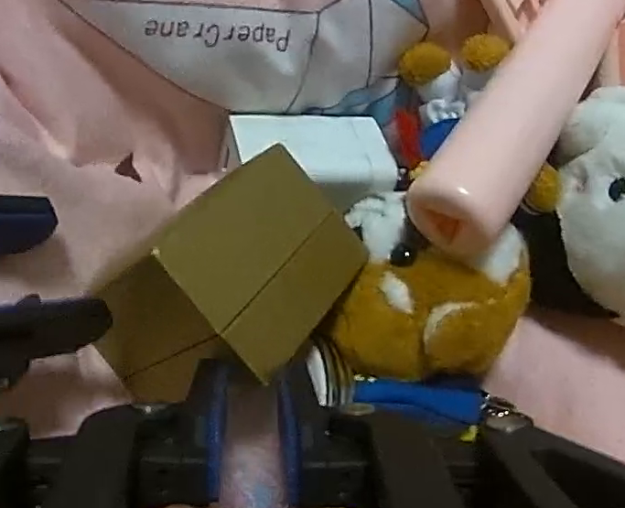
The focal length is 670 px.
Query: Determine whether point column 593, row 404 is located at a distance greater than 45 centimetres from the camera.
Result: No.
Query: Please give distance of point column 484, row 80 from point column 384, row 176. Round it.
Result: 5 centimetres.
Query: dist point column 593, row 404 to point column 402, row 35? Round it.
Result: 14 centimetres.
Query: Let me check the distance from point column 22, row 68 to point column 596, row 171. Round it.
Result: 18 centimetres.
Query: How much distance separates the camera from point column 22, row 68? Round it.
Result: 19 centimetres.
Query: What distance separates point column 384, row 176 from the camera? Round it.
Result: 23 centimetres.
Query: Point column 402, row 35 or point column 596, row 171: which one is farther away from the camera?
Result: Point column 402, row 35.
Query: What's the z-distance of point column 484, row 80 from the camera? Round it.
Result: 22 centimetres.
